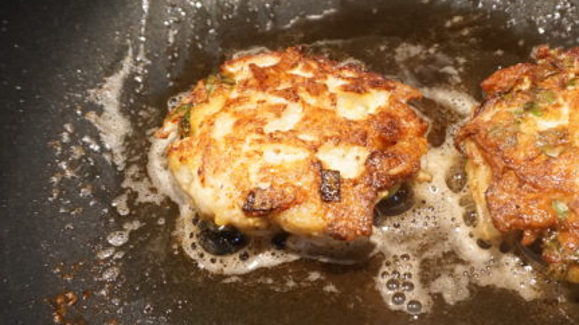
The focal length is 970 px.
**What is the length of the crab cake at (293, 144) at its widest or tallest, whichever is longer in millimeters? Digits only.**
76

